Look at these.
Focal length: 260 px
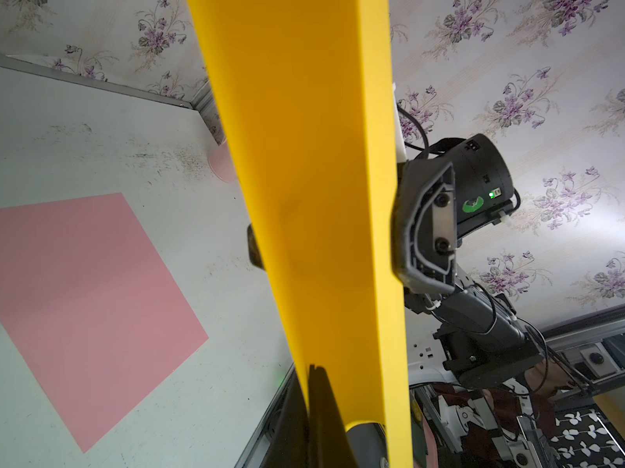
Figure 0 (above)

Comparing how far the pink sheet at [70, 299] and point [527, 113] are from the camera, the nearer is the pink sheet at [70, 299].
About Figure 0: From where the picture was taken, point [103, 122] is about 51.3cm away.
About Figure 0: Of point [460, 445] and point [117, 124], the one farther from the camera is point [460, 445].
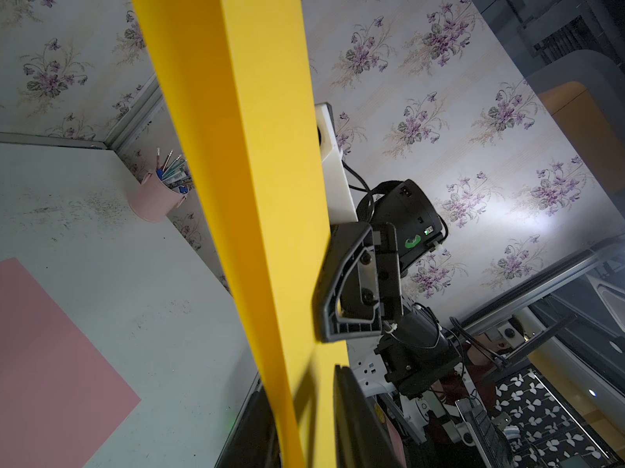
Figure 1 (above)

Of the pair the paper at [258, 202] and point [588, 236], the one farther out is point [588, 236].
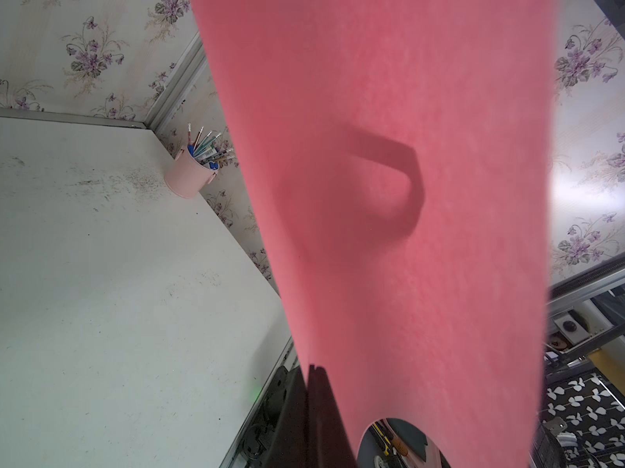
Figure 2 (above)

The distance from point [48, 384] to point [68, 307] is 10.2cm.
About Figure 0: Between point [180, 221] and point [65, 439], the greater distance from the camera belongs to point [180, 221].
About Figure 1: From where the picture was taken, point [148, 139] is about 79.0cm away.
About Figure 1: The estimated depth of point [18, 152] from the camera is 52.2cm.
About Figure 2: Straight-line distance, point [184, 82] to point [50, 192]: 46.2cm.
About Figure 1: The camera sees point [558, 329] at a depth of 58.9cm.
